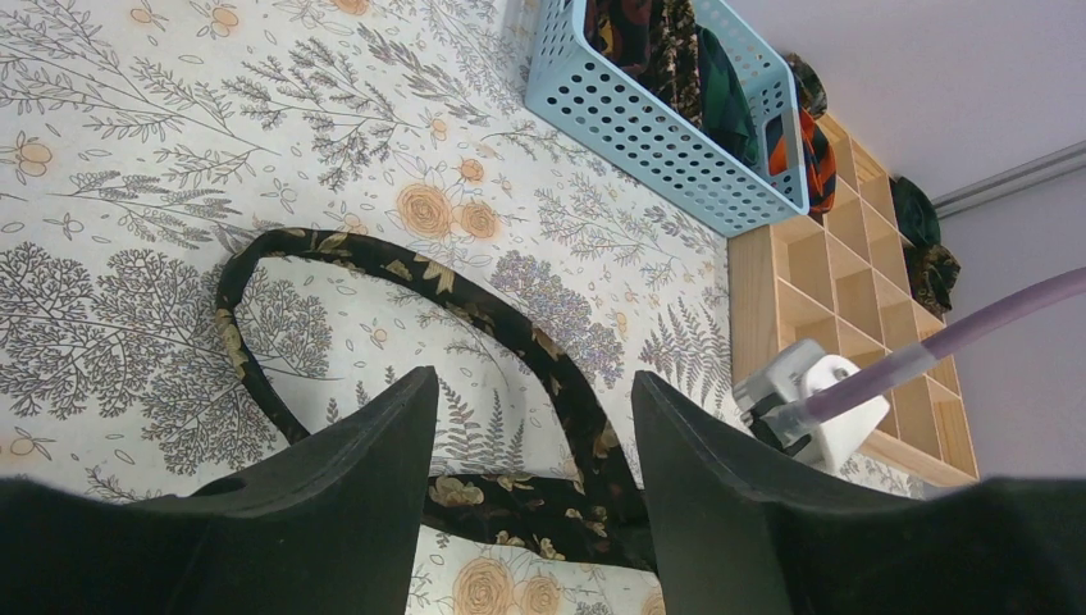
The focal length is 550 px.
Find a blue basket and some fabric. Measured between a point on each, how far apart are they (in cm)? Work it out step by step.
Blue basket: pixel (582, 96), depth: about 42.8 cm
Fabric: pixel (932, 265), depth: about 77.9 cm
Offset in the image plane: about 53.5 cm
Depth offset = 77.9 - 42.8 = 35.1 cm
Straight-line distance = sqrt(offset in the image plane^2 + depth offset^2) = sqrt(53.5^2 + 35.1^2) = 64.0 cm
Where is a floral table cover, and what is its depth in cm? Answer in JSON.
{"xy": [217, 121], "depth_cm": 29.8}
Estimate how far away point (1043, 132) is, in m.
0.736
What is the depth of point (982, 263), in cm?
80.2
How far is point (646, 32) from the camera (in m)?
0.467
